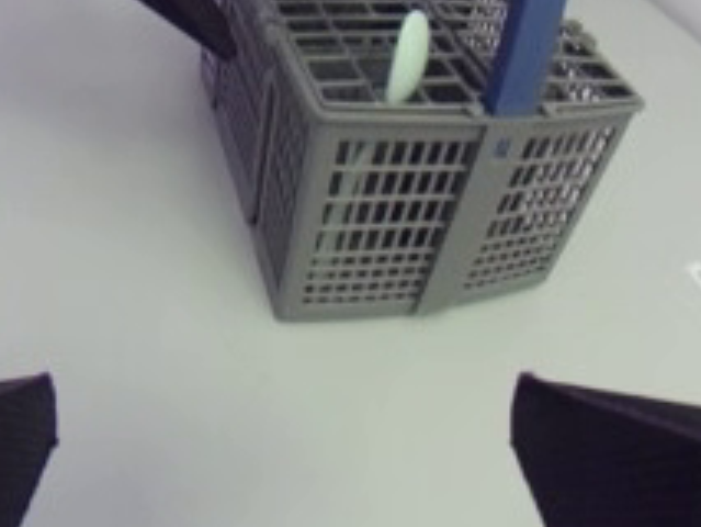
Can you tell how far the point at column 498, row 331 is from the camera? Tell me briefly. Looking through the camera, the point at column 498, row 331 is about 35.6 centimetres away.
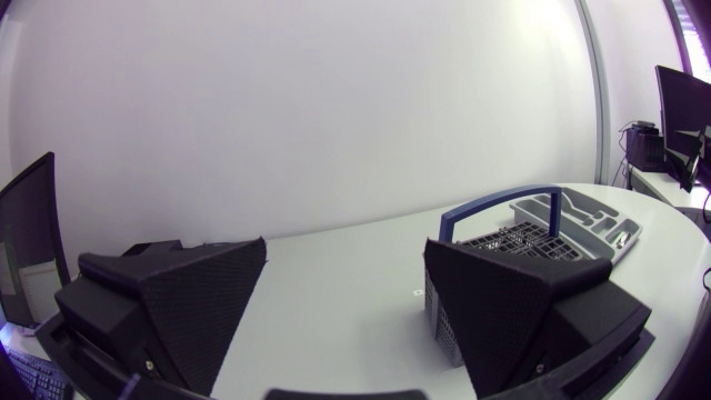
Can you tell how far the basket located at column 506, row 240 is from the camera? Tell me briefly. Looking through the camera, the basket located at column 506, row 240 is about 33.3 centimetres away.
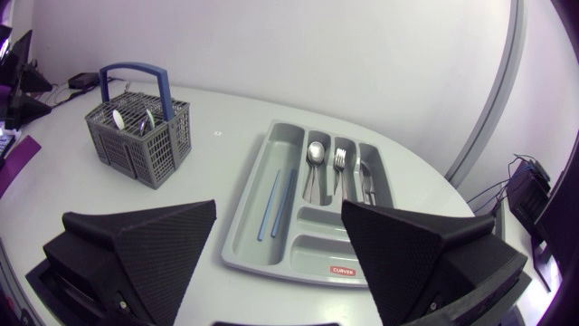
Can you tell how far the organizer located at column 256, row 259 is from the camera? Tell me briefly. Looking through the camera, the organizer located at column 256, row 259 is about 27.8 centimetres away.
